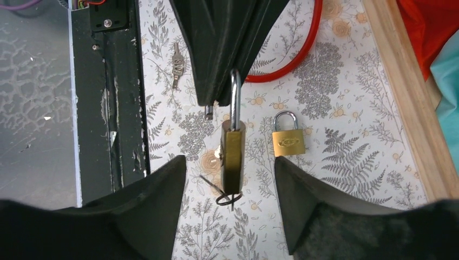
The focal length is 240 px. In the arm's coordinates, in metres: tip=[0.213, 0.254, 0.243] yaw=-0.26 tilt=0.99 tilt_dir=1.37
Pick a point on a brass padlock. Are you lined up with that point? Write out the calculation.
Brass padlock: pixel (287, 139)
Going straight down, the gripper lands at: (230, 161)
Offset right in the picture ≈ 0.067 m
Offset up in the picture ≈ 0.032 m
Picture right, in the arm's axes = (cos(yaw), sin(yaw)) = (cos(-0.26), sin(-0.26)) = (0.966, -0.257)
Picture up, in the arm's axes = (-sin(yaw), cos(yaw)) = (0.257, 0.966)
Move = offset right · picture right + offset up · picture up = 0.067 · (0.966, -0.257) + 0.032 · (0.257, 0.966) = (0.073, 0.014) m
New position = tip + move = (0.213, 0.254) + (0.073, 0.014) = (0.286, 0.268) m
Distance to move = √(0.073² + 0.014²) = 0.074 m
Lined up (within 0.02 m)? 0.074 ≥ 0.02, so no
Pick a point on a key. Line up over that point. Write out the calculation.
Key: pixel (177, 58)
Going straight down, the gripper lands at: (230, 161)
Offset right in the picture ≈ -0.118 m
Offset up in the picture ≈ 0.178 m
Picture right, in the arm's axes = (cos(yaw), sin(yaw)) = (cos(-0.26), sin(-0.26)) = (0.966, -0.257)
Picture up, in the arm's axes = (-sin(yaw), cos(yaw)) = (0.257, 0.966)
Move = offset right · picture right + offset up · picture up = -0.118 · (0.966, -0.257) + 0.178 · (0.257, 0.966) = (-0.068, 0.202) m
New position = tip + move = (0.213, 0.254) + (-0.068, 0.202) = (0.145, 0.456) m
Distance to move = √((-0.068)² + 0.202²) = 0.213 m
Lined up to begin with (within 0.02 m)? 0.213 ≥ 0.02, so no
